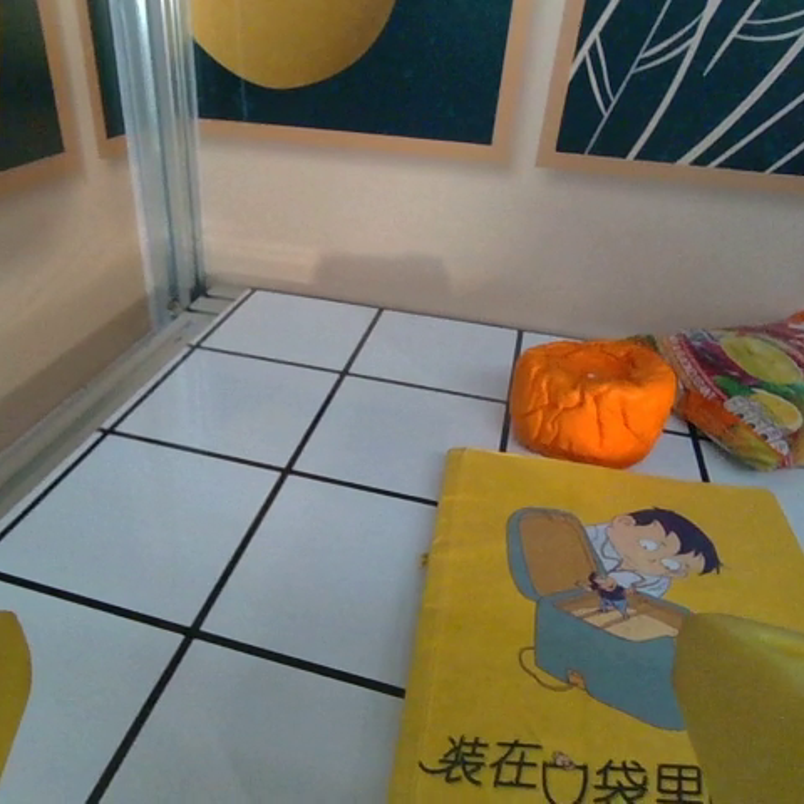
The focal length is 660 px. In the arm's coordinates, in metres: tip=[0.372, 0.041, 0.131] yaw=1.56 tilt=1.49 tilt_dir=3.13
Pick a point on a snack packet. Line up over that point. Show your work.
Snack packet: pixel (778, 394)
Going straight down, the gripper lands: below the image
Error right in the image ~ 0.227 m
Error up in the image ~ 0.232 m
Image right, in the arm's axes = (cos(yaw), sin(yaw)) = (cos(1.56), sin(1.56)) = (0.011, 1.000)
Image up, in the arm's axes = (-sin(yaw), cos(yaw)) = (-1.000, 0.011)
Move = error right * image right + error up * image up = 0.227 * (0.011, 1.000) + 0.232 * (-1.000, 0.011) = (-0.230, 0.230) m
Target = tip + move = (0.372, 0.041) + (-0.230, 0.230) = (0.142, 0.271) m
Length of the move = sqrt((-0.230)**2 + 0.230**2) = 0.325 m
Lined up already (within 0.02 m)? 0.325 >= 0.02, so no
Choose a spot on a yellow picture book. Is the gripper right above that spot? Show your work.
Yellow picture book: pixel (610, 654)
Going straight down, the gripper lands: below the image
Error right in the image ~ 0.094 m
Error up in the image ~ 0.086 m
Image right, in the arm's axes = (cos(yaw), sin(yaw)) = (cos(1.56), sin(1.56)) = (0.011, 1.000)
Image up, in the arm's axes = (-sin(yaw), cos(yaw)) = (-1.000, 0.011)
Move = error right * image right + error up * image up = 0.094 * (0.011, 1.000) + 0.086 * (-1.000, 0.011) = (-0.085, 0.095) m
Target = tip + move = (0.372, 0.041) + (-0.085, 0.095) = (0.287, 0.136) m
Length of the move = sqrt((-0.085)**2 + 0.095**2) = 0.127 m
Lined up (within 0.02 m)? 0.127 >= 0.02, so no
